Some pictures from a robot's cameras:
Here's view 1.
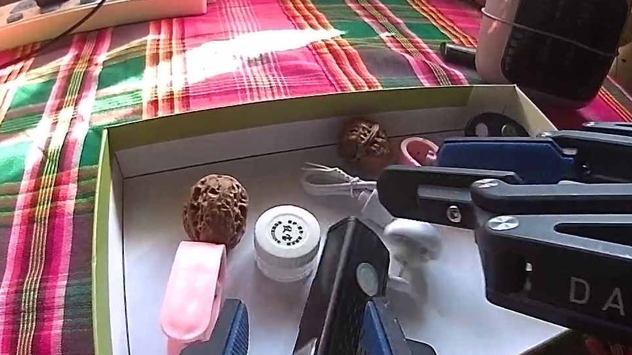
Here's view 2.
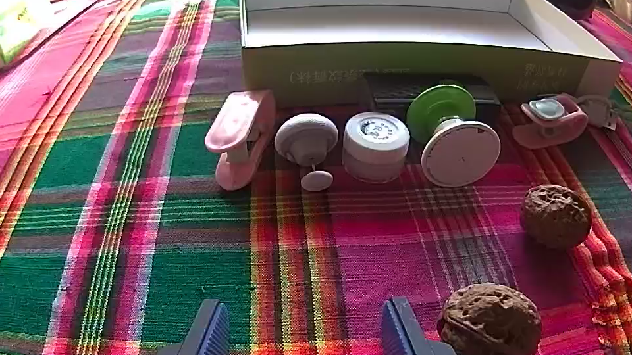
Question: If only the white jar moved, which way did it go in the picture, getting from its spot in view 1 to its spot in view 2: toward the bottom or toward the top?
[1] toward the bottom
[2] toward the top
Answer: 2

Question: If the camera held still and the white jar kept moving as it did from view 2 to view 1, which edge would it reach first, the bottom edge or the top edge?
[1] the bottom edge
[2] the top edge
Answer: 1

